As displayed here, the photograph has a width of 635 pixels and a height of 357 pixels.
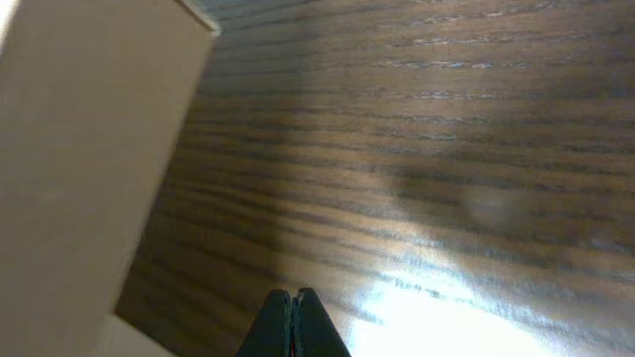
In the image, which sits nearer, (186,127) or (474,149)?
(474,149)

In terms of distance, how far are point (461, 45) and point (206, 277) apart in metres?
0.135

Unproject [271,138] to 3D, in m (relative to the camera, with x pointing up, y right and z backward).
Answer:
(0.016, -0.018, -0.156)

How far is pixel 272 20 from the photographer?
0.156 meters

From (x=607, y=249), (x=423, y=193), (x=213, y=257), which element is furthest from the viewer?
(x=213, y=257)

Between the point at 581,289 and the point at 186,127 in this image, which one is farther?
the point at 186,127

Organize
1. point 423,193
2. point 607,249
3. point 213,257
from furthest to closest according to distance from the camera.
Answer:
1. point 213,257
2. point 423,193
3. point 607,249

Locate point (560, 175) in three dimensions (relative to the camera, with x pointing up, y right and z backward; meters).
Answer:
(0.001, 0.063, -0.109)

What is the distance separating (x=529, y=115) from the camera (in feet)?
0.369

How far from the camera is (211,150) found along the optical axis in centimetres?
17.3

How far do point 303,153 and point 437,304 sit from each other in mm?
67

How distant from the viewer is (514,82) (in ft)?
0.374

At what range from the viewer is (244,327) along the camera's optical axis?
0.164m

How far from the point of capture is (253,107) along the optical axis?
0.161 m

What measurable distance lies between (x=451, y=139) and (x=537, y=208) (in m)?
0.030

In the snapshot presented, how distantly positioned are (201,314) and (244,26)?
0.126 meters

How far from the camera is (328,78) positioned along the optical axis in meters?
0.143

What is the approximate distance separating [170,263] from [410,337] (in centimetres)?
11.5

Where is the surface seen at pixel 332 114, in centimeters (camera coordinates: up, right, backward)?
(2.3, 0.5, -14.3)

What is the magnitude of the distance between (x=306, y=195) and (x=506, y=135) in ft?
0.224

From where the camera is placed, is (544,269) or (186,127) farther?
(186,127)

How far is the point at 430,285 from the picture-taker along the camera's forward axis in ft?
0.413

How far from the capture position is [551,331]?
0.110m
